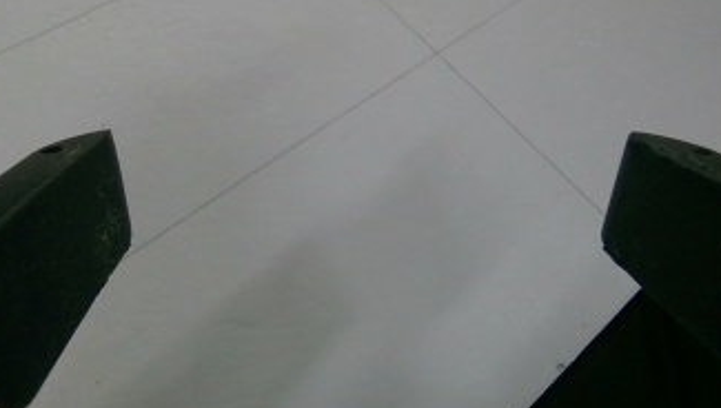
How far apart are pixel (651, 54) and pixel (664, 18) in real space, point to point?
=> 2.3 centimeters
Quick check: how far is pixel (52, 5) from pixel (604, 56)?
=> 21.9 centimeters
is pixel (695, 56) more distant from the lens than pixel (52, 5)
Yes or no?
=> yes
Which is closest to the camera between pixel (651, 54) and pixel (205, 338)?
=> pixel (205, 338)
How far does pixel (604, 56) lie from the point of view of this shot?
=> 19.9 centimeters
